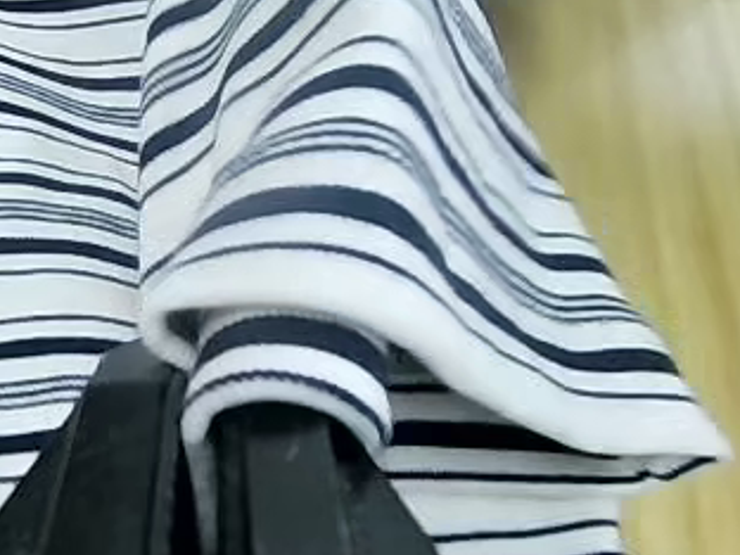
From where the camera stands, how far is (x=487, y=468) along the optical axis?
0.110 metres

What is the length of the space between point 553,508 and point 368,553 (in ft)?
0.203

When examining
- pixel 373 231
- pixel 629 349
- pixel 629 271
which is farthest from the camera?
pixel 629 271

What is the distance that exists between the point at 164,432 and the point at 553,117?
179 mm

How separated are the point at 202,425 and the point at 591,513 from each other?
2.96 inches

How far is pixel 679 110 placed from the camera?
23.8cm

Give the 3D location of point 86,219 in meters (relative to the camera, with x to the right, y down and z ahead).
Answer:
(-0.050, -0.011, 0.122)

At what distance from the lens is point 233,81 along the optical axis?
11.2cm

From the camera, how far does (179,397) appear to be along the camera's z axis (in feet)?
0.227

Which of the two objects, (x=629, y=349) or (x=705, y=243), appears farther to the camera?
(x=705, y=243)

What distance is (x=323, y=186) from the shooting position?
0.262 ft

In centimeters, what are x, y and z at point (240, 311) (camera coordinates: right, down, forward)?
(-1.3, 0.3, 7.0)

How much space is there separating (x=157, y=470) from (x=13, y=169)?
0.285 ft

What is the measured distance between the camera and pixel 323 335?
2.70 inches

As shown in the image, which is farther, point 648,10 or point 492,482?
point 648,10

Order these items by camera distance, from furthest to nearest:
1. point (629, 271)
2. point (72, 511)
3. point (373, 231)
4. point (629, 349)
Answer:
point (629, 271), point (629, 349), point (373, 231), point (72, 511)

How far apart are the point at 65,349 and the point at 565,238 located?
0.095 metres

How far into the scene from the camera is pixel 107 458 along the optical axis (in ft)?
0.200

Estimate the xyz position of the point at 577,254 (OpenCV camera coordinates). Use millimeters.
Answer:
(38, -4, 146)

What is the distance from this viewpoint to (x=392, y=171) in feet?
0.287

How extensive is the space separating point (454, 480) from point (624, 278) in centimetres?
9.4

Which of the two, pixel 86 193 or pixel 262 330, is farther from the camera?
pixel 86 193

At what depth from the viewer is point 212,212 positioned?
3.22 inches
